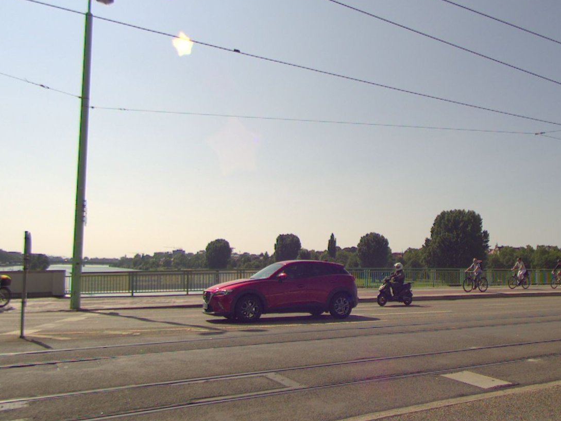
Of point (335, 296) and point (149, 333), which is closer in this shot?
point (149, 333)

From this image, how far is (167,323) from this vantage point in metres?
11.4

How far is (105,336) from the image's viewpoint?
30.8 ft

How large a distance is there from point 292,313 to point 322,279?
49.7 inches

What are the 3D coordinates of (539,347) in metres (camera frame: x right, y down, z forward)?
(4.11, 2.08, 7.64)

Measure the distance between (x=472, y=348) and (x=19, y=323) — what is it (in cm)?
964

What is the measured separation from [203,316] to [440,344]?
6.86 m

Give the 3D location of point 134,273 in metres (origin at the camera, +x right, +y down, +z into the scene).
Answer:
(-6.40, 2.70, 22.91)

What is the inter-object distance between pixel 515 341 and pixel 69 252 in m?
14.9

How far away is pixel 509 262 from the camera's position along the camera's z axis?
3183 cm

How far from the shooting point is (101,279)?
2274 centimetres

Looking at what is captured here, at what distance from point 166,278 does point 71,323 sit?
11414 millimetres

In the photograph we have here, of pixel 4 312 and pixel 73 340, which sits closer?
pixel 73 340

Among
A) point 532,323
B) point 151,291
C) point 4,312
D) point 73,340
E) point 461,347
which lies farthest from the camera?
point 151,291

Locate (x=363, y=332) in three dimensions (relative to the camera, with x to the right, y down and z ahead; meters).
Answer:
(1.57, 2.21, 9.32)

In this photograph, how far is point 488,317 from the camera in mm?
11434

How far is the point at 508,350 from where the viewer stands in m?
7.38

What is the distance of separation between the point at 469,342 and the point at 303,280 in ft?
18.0

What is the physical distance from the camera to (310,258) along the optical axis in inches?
528

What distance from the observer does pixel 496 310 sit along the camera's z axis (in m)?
13.2

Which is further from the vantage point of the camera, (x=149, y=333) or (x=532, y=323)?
(x=532, y=323)

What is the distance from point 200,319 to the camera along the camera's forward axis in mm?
12513

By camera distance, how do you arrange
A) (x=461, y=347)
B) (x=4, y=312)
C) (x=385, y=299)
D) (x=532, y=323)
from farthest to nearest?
(x=385, y=299) → (x=4, y=312) → (x=532, y=323) → (x=461, y=347)
